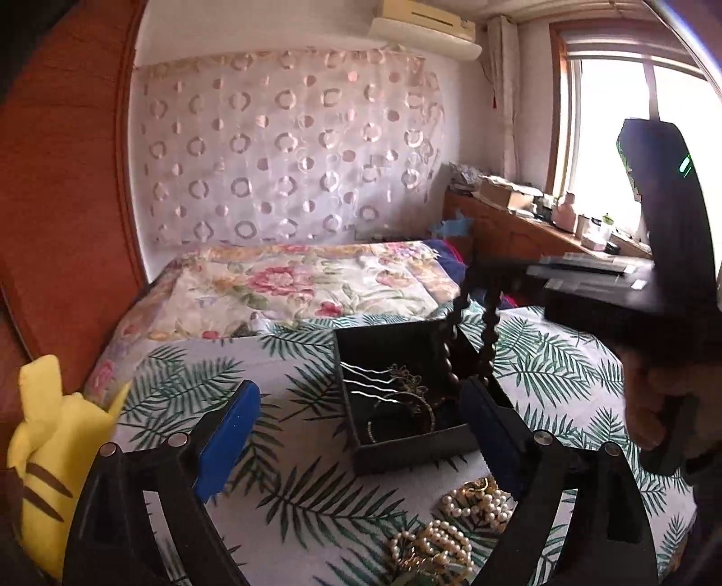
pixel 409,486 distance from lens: 7 inches
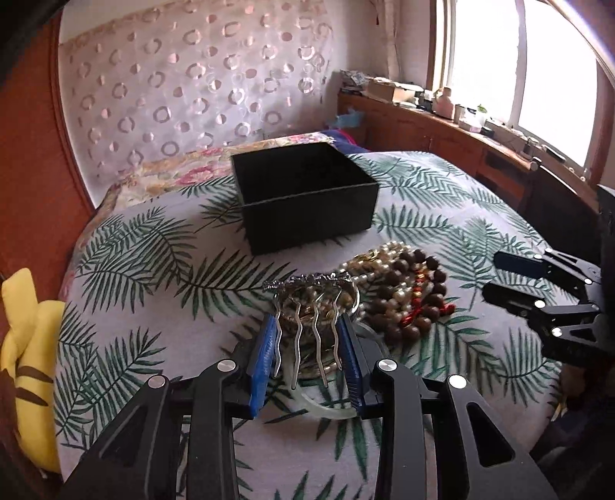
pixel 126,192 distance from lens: 34 inches
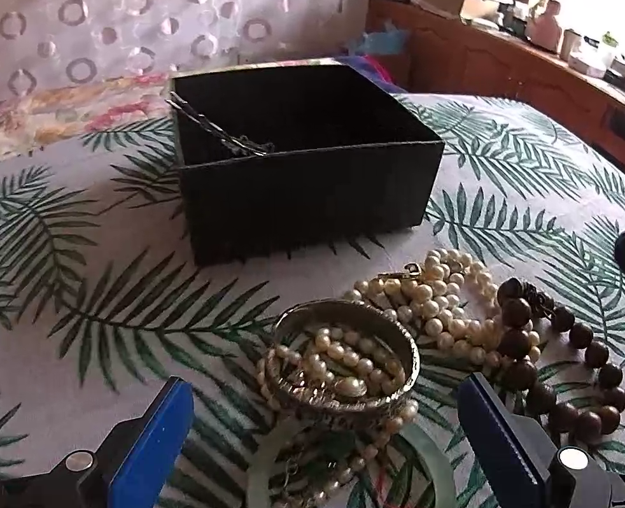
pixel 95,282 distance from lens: 7 inches
